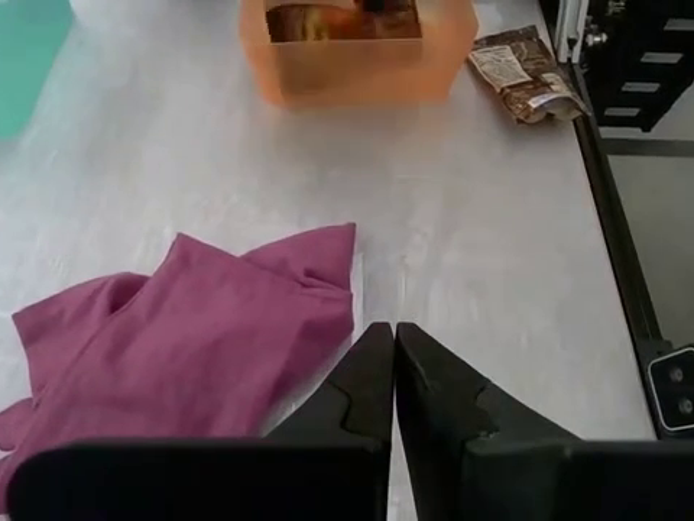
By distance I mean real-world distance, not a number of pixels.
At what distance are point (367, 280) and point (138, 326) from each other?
0.498ft

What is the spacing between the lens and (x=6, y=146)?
38.1 cm

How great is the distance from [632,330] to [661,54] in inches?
16.05

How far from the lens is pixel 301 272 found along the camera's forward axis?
29.6 centimetres

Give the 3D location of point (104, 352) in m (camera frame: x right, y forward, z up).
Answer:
(-0.139, 0.270, -0.053)

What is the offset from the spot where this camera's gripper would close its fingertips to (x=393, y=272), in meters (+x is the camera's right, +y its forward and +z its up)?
(0.022, 0.228, 0.011)

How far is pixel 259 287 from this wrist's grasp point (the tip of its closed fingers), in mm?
193

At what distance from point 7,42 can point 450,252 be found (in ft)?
1.237

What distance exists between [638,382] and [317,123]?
0.309 metres

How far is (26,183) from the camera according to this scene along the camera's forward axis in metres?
0.365

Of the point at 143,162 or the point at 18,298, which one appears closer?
the point at 18,298

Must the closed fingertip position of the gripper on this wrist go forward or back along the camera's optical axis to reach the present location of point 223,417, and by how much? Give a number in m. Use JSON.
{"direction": "forward", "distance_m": 0.146}

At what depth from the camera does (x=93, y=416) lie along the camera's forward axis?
0.831 ft

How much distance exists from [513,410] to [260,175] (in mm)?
335

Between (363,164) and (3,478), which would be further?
(363,164)

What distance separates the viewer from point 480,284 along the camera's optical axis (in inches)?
13.15

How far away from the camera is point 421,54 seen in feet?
1.215

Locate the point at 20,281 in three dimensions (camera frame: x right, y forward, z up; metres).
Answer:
(-0.227, 0.326, -0.015)

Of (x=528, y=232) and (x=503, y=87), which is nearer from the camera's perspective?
(x=528, y=232)

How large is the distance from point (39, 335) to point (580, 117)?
45.6 centimetres

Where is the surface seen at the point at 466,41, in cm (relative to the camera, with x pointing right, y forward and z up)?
(9.3, 36.3, 17.1)

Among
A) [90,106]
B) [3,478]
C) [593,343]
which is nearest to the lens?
[3,478]

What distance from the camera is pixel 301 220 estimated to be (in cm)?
35.5

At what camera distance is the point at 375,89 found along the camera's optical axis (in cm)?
40.0

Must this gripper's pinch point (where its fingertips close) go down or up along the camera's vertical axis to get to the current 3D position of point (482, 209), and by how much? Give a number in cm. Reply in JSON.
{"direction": "up", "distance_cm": 6.0}

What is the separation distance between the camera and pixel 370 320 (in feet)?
1.046

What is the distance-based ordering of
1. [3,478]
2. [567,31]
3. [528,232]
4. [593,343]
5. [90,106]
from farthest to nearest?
[567,31] > [90,106] > [528,232] > [593,343] > [3,478]
